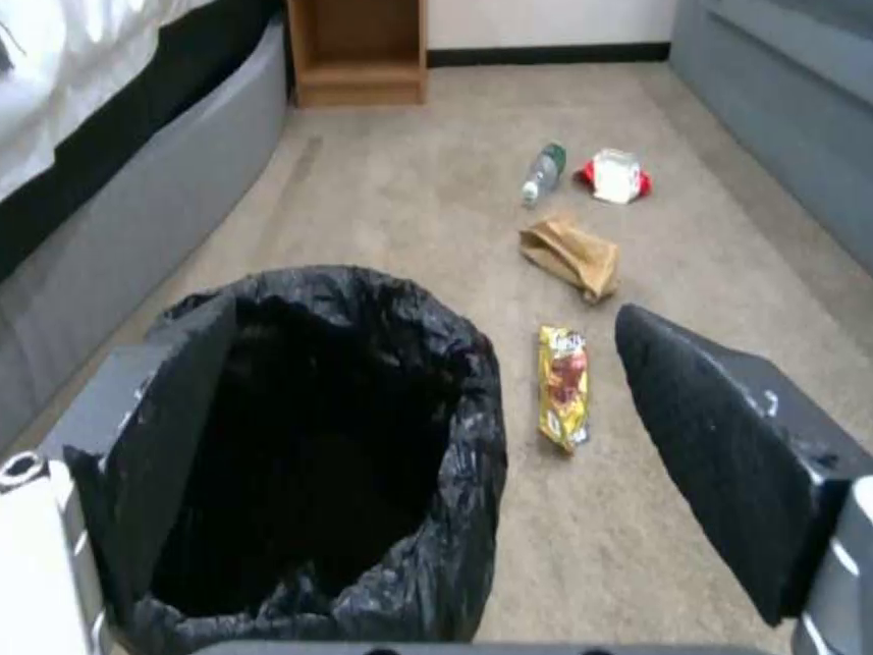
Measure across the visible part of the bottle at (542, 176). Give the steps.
True size ≈ 14.8 cm
Opposite edges: (528, 205), (559, 144)
Size in pixels = √((559 − 528)² + (205 − 144)²) = 68 px
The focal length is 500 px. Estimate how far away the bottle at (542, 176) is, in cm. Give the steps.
Depth = focal length × true size ÷ size in pixels = 500 × 14.8 ÷ 68 = 108.8 cm
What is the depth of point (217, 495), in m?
0.424
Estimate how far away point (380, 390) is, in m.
0.420
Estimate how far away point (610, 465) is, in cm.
61.7
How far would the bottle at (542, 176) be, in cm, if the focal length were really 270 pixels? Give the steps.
Depth = focal length × true size ÷ size in pixels = 270 × 14.8 ÷ 68 = 58.8 cm
